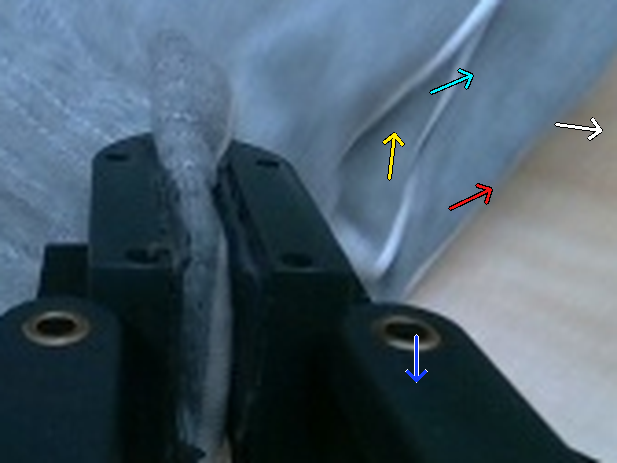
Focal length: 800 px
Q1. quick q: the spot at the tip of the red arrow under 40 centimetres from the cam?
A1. Yes.

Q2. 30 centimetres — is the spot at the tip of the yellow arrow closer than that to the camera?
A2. Yes.

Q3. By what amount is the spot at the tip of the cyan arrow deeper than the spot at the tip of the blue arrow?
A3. 11 centimetres.

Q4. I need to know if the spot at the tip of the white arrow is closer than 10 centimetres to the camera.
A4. No.

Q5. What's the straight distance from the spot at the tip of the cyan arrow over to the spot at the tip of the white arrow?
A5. 4 centimetres.

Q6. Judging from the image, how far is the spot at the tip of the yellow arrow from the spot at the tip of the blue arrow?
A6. 11 centimetres.

